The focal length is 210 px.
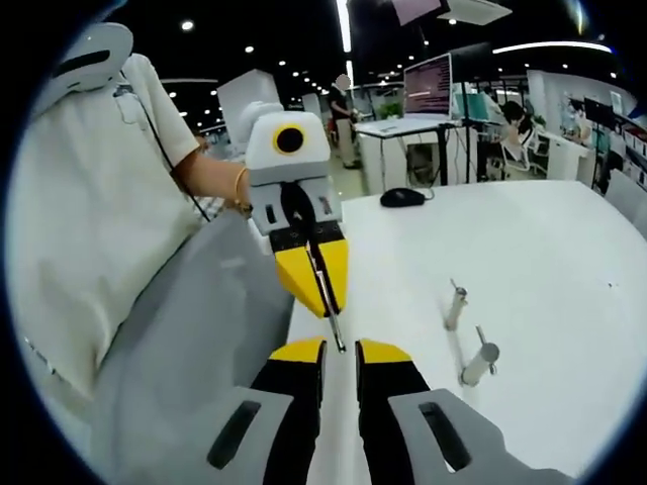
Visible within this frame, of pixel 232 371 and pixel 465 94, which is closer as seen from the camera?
pixel 232 371

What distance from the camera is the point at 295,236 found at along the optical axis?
0.15m

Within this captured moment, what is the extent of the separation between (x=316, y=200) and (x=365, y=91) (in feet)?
18.24

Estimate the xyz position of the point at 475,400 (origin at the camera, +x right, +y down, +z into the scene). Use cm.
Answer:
(14.1, 15.3, 13.7)

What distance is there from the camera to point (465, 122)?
1358 millimetres

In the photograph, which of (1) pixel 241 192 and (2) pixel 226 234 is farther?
(2) pixel 226 234

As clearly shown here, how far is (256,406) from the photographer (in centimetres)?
5.2

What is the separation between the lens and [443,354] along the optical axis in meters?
0.19

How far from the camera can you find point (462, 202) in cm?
44.8

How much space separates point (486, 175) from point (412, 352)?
245.7 centimetres

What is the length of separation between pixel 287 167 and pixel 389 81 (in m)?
5.70

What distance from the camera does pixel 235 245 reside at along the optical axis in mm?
288

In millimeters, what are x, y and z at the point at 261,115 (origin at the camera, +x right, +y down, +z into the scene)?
(-66, -119, 160)

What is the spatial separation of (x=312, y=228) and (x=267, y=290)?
196 millimetres

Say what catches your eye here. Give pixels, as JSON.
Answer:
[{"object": "cotter pin", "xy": [332, 324]}]

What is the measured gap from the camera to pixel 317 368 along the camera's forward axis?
7.9 centimetres

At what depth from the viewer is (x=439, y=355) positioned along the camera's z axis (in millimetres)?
195

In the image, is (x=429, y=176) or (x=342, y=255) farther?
(x=429, y=176)
